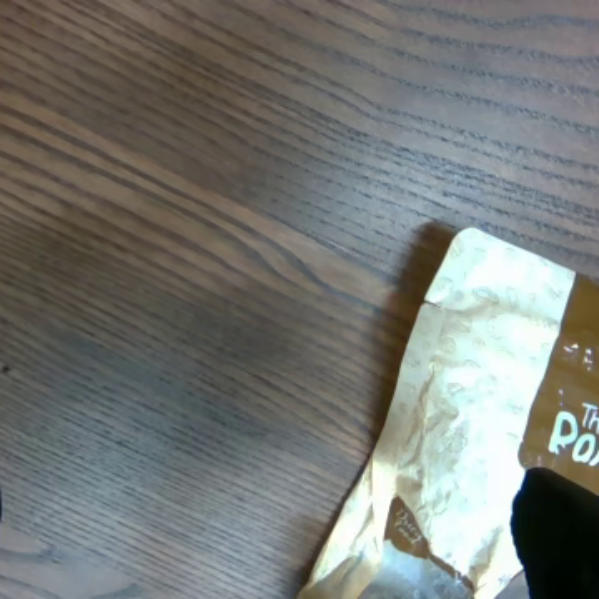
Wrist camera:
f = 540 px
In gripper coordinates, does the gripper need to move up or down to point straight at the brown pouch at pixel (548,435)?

Down

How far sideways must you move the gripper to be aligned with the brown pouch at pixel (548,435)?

Right: 9.7 cm

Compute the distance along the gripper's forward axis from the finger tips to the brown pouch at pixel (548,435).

6.6 cm

